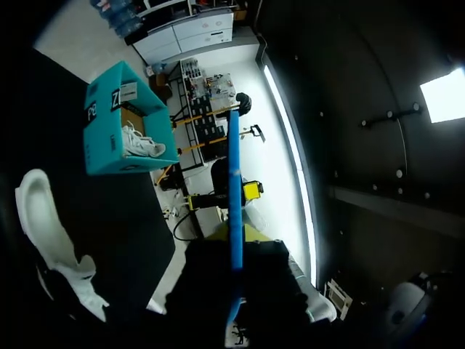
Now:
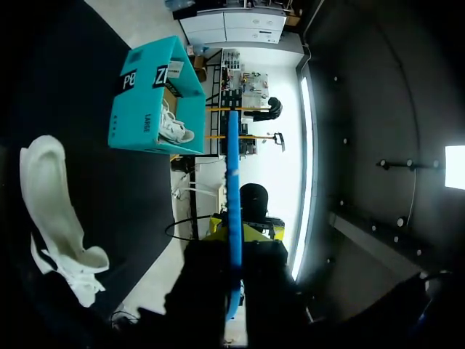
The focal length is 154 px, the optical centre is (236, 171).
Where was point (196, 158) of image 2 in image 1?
[183, 173]
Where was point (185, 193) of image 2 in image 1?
[183, 210]
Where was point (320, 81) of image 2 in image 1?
[282, 65]
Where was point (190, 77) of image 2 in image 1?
[147, 94]
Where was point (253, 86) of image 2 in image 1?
[218, 88]
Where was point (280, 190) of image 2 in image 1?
[274, 179]
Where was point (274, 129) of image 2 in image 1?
[249, 123]
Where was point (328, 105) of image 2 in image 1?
[296, 84]
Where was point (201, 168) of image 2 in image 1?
[191, 180]
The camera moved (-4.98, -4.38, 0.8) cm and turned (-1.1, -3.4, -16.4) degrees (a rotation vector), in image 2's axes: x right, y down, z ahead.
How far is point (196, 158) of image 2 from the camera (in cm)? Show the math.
Match in image 1: (183, 173)
Lens distortion: small
Without the rotation = (183, 173) rotated by (1.1, 3.4, 16.4) degrees = (195, 157)
Parallax in x = 195 - 196 = -1 px, too small to triangulate
Depth: about 320.2 cm
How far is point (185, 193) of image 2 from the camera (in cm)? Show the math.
Match in image 1: (183, 210)
Lens distortion: small
Without the rotation = (183, 210) rotated by (1.1, 3.4, 16.4) degrees = (185, 191)
Parallax in y = 191 - 193 = -2 px, too small to triangulate
Depth: about 295.4 cm
